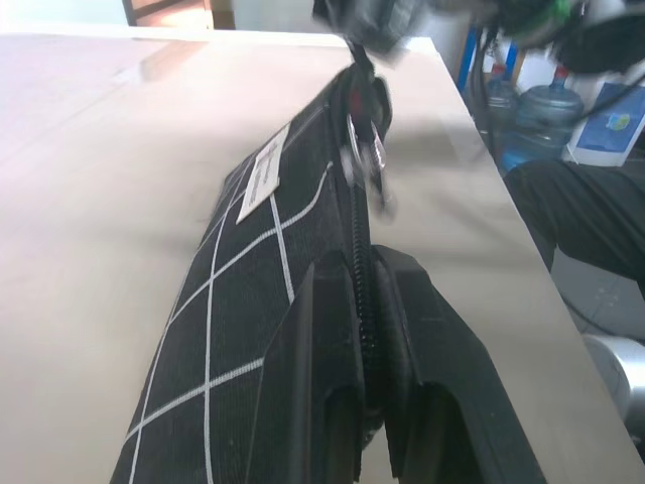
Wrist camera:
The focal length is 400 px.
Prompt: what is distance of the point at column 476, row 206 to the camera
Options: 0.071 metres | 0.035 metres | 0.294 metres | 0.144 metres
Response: 0.294 metres

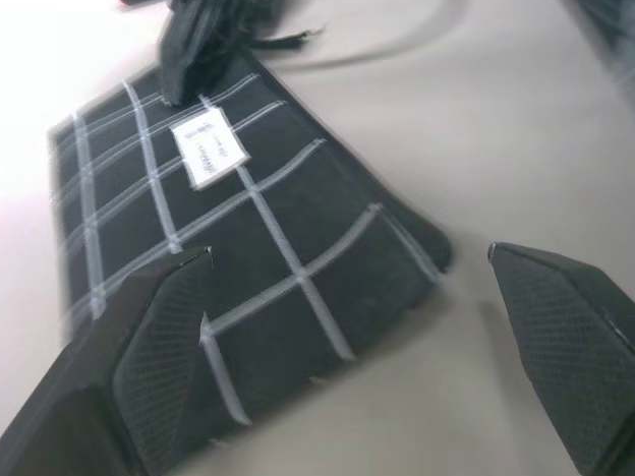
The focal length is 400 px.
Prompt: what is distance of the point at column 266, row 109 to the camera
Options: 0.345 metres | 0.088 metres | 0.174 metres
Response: 0.174 metres

